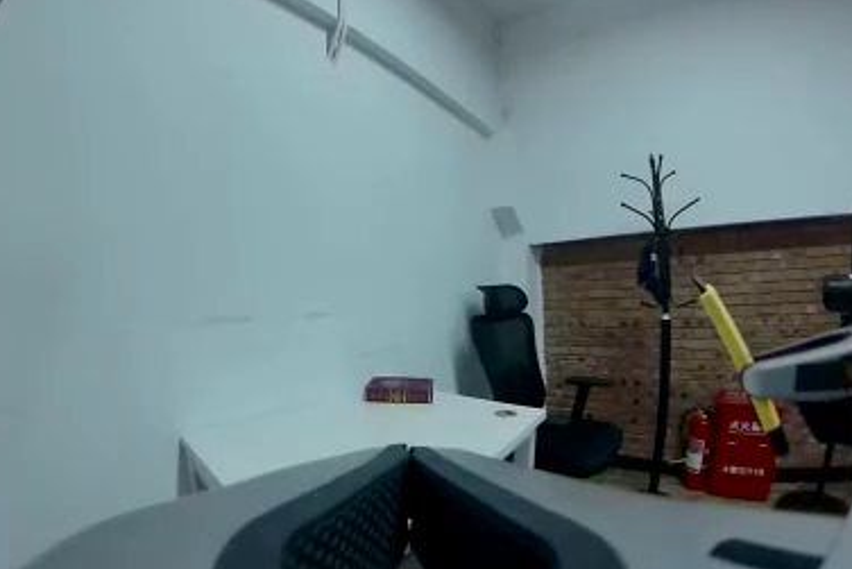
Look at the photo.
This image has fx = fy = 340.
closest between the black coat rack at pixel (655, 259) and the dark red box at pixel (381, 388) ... The dark red box
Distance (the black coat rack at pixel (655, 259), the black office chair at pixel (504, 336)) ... 85.5cm
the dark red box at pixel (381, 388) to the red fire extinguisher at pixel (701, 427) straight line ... 182.1cm
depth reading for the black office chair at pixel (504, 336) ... 171.0cm
